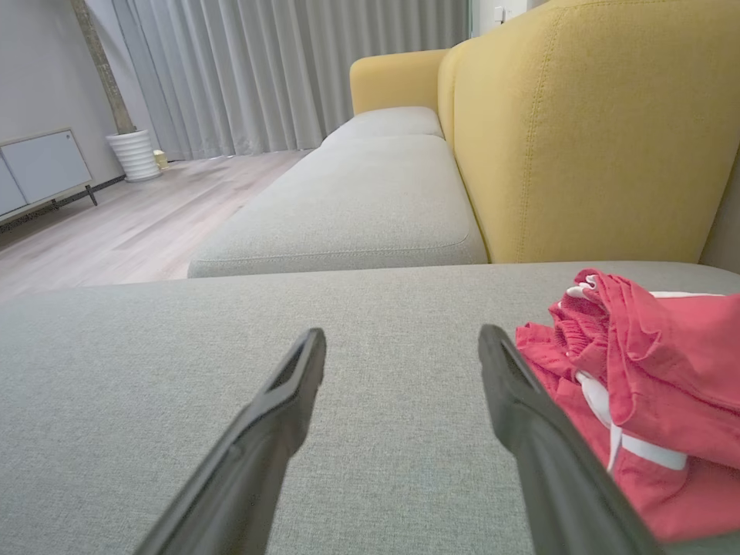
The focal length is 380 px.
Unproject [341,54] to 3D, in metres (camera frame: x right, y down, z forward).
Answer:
(-0.239, -1.935, 3.467)

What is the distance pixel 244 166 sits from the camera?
11.101 feet

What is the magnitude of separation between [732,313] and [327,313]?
1.071 ft

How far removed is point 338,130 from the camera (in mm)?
2061

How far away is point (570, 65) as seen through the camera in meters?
0.465

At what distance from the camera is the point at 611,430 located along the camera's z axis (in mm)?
212

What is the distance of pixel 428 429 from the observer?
0.252 meters

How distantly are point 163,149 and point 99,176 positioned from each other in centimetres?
101.3

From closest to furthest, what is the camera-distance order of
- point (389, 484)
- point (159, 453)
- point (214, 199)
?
point (389, 484)
point (159, 453)
point (214, 199)

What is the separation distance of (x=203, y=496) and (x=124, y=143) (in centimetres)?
387.5

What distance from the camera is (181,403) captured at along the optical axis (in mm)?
308

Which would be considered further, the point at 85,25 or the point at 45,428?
the point at 85,25

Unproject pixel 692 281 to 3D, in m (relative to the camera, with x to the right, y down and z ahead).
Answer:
(0.372, 0.004, 0.408)

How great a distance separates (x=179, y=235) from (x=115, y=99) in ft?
6.632

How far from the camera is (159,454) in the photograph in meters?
0.267

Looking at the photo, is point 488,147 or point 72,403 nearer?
point 72,403

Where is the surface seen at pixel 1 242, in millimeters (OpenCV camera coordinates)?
(-2098, -200, 2250)

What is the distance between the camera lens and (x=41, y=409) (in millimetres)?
327

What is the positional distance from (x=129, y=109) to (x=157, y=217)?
191.8cm

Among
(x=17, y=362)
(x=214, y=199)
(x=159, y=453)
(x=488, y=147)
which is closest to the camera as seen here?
(x=159, y=453)

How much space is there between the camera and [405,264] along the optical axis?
2.148ft

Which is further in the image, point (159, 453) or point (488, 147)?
point (488, 147)

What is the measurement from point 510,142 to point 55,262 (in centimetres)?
207.9
